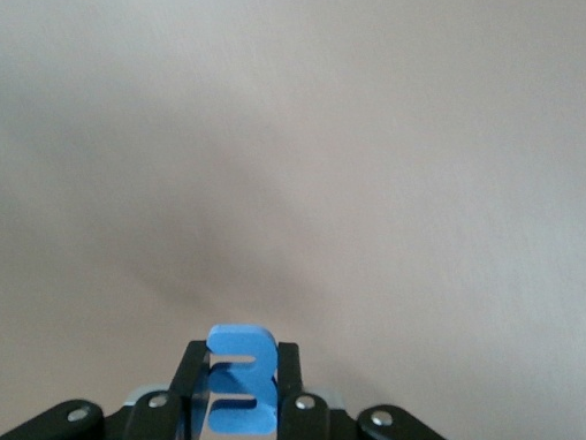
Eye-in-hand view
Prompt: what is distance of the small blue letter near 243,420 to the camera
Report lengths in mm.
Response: Measured from the camera, the small blue letter near 243,420 is 153 millimeters away.

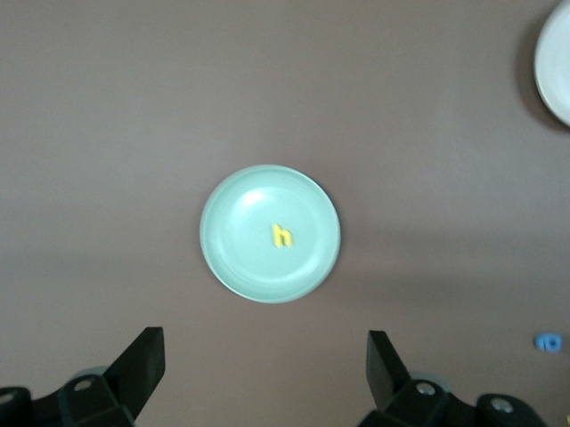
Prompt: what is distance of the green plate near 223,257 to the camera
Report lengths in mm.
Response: Measured from the camera, the green plate near 223,257 is 521 millimeters away.

